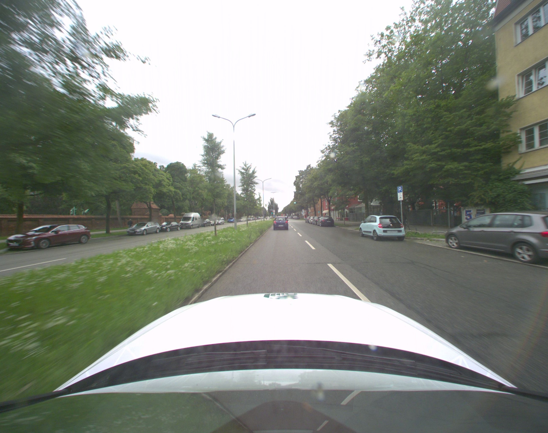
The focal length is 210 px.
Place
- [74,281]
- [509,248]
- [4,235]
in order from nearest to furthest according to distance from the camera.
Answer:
[74,281] < [509,248] < [4,235]

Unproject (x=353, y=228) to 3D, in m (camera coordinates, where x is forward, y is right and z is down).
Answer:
(23.56, 8.67, 1.50)

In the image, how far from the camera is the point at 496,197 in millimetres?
12216

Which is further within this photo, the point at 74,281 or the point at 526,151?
the point at 526,151

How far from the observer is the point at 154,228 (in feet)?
83.0

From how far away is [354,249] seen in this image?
931 centimetres

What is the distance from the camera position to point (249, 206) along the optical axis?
74.6 ft

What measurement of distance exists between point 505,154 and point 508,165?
0.76 metres

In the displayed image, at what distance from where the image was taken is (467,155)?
14168 millimetres

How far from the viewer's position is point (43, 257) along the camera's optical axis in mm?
9911

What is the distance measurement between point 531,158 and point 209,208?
184 feet

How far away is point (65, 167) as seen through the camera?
3.64 m

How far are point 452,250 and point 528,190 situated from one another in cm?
742

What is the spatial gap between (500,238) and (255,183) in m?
20.7

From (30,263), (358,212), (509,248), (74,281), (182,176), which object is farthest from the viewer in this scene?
(358,212)

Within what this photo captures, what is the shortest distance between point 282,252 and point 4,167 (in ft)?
24.6

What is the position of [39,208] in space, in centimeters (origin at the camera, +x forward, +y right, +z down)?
(5144, -5982, -178)

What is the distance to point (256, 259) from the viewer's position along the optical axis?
736 centimetres

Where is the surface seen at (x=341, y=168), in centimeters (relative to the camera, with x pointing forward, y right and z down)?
(1905, 596, -425)

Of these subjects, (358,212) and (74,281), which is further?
(358,212)

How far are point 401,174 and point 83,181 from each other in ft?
60.1

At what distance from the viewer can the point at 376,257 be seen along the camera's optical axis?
743 cm

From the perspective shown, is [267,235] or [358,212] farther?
[358,212]
